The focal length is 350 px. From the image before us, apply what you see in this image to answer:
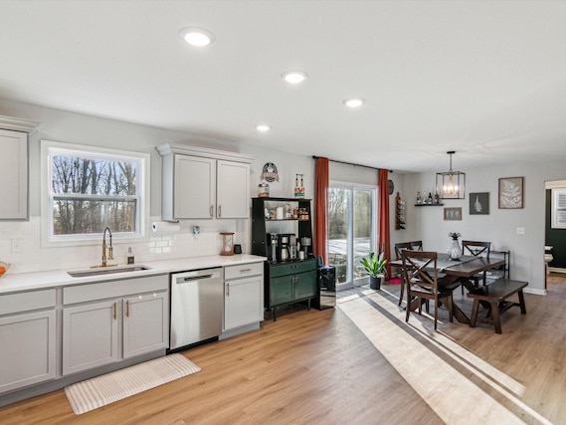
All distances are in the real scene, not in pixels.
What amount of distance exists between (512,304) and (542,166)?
2899mm

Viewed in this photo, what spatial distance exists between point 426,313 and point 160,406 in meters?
3.80

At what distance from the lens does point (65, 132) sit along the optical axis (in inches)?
133

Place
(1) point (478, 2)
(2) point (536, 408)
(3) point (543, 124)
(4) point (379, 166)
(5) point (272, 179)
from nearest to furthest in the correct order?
(1) point (478, 2)
(2) point (536, 408)
(3) point (543, 124)
(5) point (272, 179)
(4) point (379, 166)

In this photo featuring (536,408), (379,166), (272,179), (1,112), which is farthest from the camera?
(379,166)

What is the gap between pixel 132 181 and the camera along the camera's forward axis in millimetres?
3937

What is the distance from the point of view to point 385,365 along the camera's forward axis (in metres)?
3.30

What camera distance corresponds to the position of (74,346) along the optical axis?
9.48 ft

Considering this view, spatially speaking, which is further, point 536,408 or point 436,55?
point 536,408

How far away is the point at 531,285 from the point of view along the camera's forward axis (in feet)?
20.7

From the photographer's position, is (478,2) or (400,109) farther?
(400,109)

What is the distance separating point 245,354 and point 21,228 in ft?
7.94

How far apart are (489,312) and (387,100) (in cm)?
372

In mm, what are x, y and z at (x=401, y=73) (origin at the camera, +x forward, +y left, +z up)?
(2417, -834, 980)

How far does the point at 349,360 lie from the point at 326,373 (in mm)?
378

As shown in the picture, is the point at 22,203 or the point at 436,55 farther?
the point at 22,203

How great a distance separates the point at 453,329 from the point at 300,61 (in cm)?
376

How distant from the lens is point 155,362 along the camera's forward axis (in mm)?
3347

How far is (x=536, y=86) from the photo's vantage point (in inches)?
102

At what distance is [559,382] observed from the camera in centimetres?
295

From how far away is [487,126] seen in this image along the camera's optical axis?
378cm

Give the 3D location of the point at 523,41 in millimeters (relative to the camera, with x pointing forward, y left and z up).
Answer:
(1939, -1366, 970)

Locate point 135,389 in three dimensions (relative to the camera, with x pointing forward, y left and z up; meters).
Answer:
(2.86, 1.21, -1.46)
